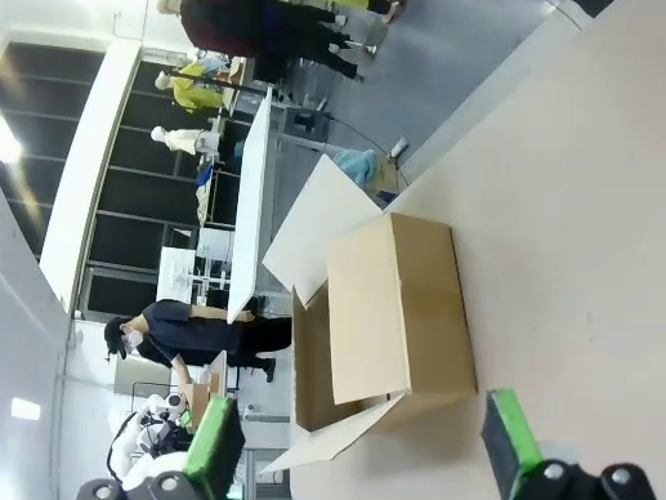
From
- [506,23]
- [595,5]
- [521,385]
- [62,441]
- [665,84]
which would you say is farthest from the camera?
[62,441]

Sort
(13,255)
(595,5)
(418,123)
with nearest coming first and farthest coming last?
(595,5) < (418,123) < (13,255)

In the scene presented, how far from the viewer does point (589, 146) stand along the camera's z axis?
43.3cm

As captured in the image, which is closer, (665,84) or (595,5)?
(665,84)

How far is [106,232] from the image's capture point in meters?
4.973

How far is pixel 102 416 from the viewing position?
428.0 cm

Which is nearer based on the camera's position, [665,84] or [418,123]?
[665,84]

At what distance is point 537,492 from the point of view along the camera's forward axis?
3.31 inches

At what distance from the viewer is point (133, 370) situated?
180.38 inches

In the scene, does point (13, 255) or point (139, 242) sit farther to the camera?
point (139, 242)

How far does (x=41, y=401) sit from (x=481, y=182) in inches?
175.40

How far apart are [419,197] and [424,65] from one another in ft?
6.448

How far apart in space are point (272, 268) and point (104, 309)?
455.2 cm

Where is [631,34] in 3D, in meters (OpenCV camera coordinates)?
(0.311, -0.228, 0.378)

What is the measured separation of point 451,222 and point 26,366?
389.0 centimetres

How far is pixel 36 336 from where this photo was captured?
11.384ft

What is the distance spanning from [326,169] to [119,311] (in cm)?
479.8

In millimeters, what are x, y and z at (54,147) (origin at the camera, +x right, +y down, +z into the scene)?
(-3425, -1277, 4931)

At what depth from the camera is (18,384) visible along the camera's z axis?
3.059m

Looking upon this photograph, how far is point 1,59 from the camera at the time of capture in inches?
193.99

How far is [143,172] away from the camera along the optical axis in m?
5.396

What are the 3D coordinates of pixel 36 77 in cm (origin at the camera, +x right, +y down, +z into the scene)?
(-399.6, -234.1, 508.5)

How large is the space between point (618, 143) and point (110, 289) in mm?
5236
